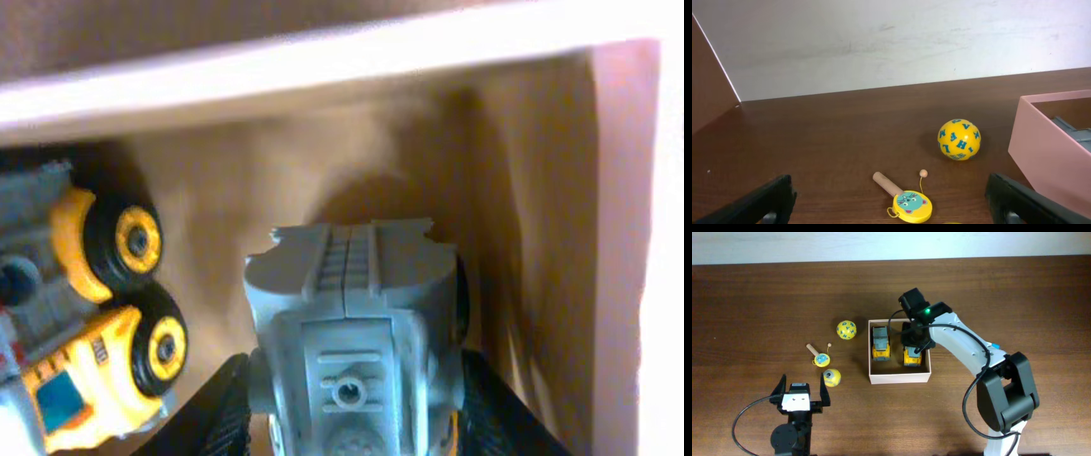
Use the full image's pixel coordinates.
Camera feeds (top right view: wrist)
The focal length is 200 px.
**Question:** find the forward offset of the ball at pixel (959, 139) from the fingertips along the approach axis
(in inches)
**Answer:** The ball at pixel (959, 139): 7.6 inches.

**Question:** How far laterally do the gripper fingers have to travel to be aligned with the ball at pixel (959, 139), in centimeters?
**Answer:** Roughly 10.3 centimeters right for the ball at pixel (959, 139).

